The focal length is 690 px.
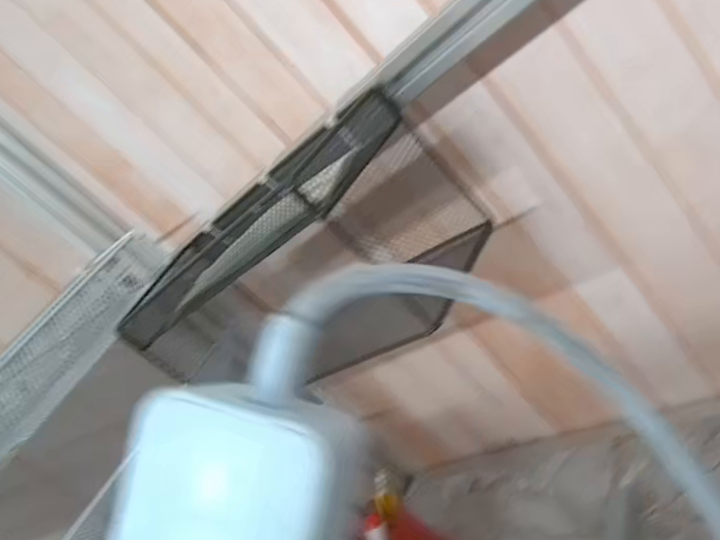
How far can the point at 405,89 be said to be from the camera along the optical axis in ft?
1.615

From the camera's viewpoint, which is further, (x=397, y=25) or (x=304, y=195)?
(x=397, y=25)

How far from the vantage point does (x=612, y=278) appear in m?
0.561

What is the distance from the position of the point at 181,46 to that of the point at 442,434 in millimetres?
478

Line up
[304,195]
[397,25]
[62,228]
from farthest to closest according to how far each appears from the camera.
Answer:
[62,228]
[397,25]
[304,195]

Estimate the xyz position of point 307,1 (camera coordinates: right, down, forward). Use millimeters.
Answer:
(-32, -185, 543)

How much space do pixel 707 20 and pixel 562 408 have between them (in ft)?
1.360

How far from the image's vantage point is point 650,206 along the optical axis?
0.498 metres

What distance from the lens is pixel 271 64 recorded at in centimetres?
60.2

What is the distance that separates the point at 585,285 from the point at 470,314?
137mm

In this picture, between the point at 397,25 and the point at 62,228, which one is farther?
the point at 62,228

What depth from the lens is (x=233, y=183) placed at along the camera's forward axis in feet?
2.371

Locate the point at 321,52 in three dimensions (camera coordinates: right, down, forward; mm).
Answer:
(-23, -157, 566)

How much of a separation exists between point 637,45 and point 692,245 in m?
0.158

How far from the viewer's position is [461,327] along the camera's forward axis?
0.703 m

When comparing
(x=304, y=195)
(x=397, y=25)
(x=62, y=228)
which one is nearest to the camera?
(x=304, y=195)

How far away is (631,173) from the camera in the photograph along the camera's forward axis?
1.603 ft

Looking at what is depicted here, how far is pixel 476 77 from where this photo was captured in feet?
1.683

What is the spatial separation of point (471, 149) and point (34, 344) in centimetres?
44.2

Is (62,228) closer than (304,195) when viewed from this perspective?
No

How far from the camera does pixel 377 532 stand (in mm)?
626

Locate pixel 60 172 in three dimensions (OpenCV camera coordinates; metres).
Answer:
(-0.299, -0.096, 0.851)

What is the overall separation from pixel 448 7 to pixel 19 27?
45.6 cm
